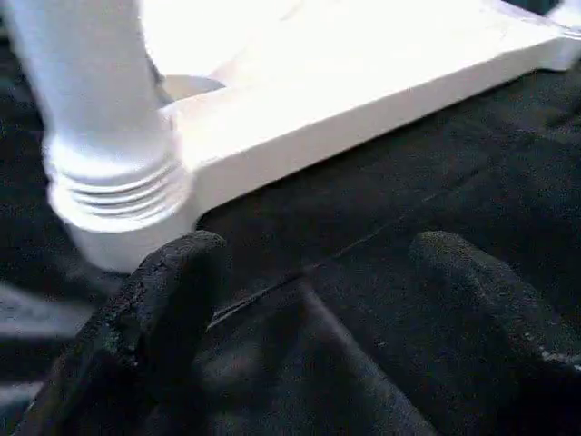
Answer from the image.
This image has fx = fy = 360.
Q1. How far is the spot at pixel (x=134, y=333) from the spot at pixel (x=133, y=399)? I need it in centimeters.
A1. 1.2cm

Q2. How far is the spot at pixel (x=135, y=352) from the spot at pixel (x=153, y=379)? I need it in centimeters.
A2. 0.9cm

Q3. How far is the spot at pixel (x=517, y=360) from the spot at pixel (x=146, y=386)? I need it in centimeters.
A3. 6.8cm

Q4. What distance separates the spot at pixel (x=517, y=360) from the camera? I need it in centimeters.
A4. 6.3cm

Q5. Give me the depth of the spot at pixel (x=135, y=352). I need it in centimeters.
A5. 6.3cm

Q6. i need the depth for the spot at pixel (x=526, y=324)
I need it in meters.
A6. 0.064m

